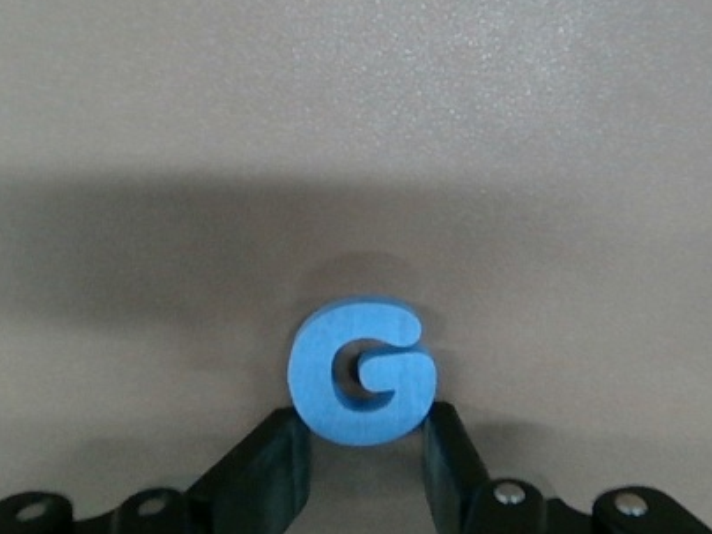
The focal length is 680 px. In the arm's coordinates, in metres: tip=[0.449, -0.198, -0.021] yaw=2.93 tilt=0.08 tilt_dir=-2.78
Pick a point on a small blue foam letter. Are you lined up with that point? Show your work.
Small blue foam letter: pixel (395, 370)
Where the gripper would land: (364, 436)
Offset right in the image ~ 0.008 m
Offset up in the image ~ 0.022 m
Image right, in the arm's axes = (cos(yaw), sin(yaw)) = (cos(2.93), sin(2.93)) = (-0.978, 0.210)
Image up, in the arm's axes = (-sin(yaw), cos(yaw)) = (-0.210, -0.978)
Move = offset right * image right + offset up * image up = 0.008 * (-0.978, 0.210) + 0.022 * (-0.210, -0.978) = (-0.012, -0.020) m
New position = tip + move = (0.449, -0.198) + (-0.012, -0.020) = (0.437, -0.218) m
Length of the move = sqrt((-0.012)**2 + (-0.020)**2) = 0.023 m
Lined up (within 0.02 m)? 0.023 >= 0.02, so no
